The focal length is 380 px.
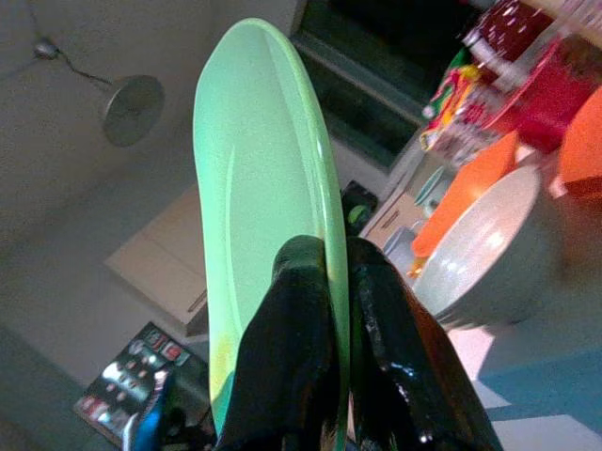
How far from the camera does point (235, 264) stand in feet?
0.667

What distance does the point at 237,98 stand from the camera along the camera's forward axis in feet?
0.565

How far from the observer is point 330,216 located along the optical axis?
0.246 ft

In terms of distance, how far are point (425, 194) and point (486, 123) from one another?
0.161 meters

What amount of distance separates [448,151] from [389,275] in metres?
0.603

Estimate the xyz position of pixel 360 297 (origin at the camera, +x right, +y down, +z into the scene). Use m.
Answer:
(0.011, 0.013, 0.068)

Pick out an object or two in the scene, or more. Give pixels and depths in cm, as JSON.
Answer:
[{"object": "plate", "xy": [253, 188], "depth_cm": 18.0}, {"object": "grey bowl", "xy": [490, 244], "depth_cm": 35.1}]

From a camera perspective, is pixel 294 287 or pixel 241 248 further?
pixel 241 248

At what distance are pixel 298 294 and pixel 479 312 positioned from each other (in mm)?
252

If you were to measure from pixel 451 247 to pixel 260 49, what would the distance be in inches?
12.23

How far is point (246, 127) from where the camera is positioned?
0.575ft

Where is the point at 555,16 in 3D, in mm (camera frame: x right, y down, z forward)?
(234, -190, 347)

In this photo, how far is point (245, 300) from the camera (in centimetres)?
19.5

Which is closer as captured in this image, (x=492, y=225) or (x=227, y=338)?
(x=227, y=338)

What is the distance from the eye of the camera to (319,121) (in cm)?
8.1

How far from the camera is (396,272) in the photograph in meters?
0.073

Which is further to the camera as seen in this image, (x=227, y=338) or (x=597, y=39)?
(x=597, y=39)

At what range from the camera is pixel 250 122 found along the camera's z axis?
170 millimetres
